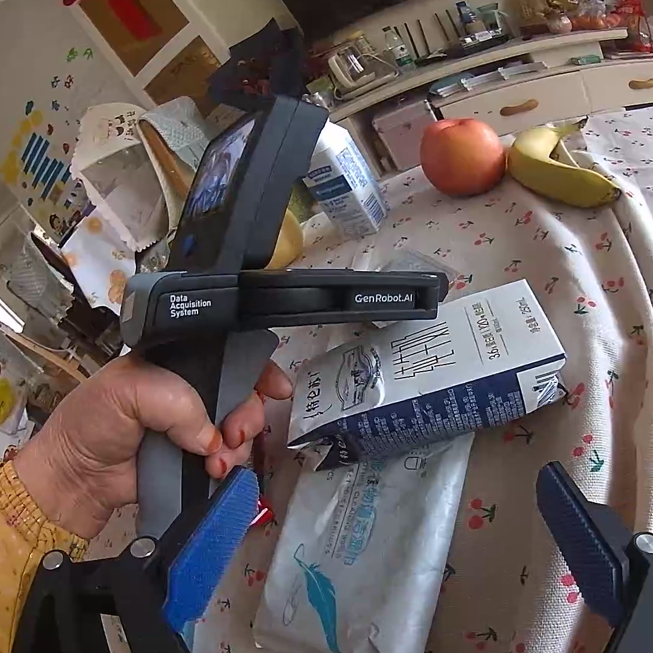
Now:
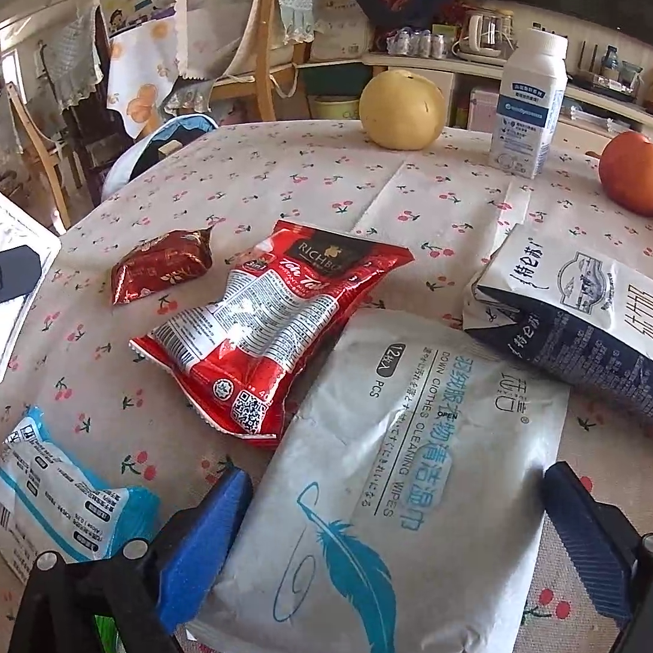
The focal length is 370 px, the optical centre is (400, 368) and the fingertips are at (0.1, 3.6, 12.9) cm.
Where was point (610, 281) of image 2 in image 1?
[374, 354]
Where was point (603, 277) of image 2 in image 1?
[367, 357]
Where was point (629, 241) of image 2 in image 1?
[460, 240]
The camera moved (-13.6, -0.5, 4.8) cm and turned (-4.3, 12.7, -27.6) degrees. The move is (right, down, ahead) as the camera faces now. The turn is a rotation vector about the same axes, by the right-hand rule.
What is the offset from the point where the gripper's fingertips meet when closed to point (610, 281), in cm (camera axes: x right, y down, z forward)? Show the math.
In image 1: (374, 354)
Lens distortion: too large to triangulate
Estimated depth ≈ 13.5 cm
Right of the camera ≈ 8.9 cm
Down from the camera ≈ -3.7 cm
Offset = (right, down, depth) - fingertips = (8.9, -3.7, 13.5) - (0.1, 3.6, 12.9) = (8.8, -7.3, 0.6) cm
Between the fingers? no
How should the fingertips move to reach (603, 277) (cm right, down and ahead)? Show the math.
In image 1: (367, 357)
Lens distortion: too large to triangulate
Estimated depth ≈ 13.6 cm
Right of the camera ≈ 8.6 cm
Down from the camera ≈ -3.8 cm
Offset = (right, down, depth) - fingertips = (8.6, -3.8, 13.6) - (0.1, 3.6, 12.9) = (8.5, -7.4, 0.7) cm
Between the fingers? no
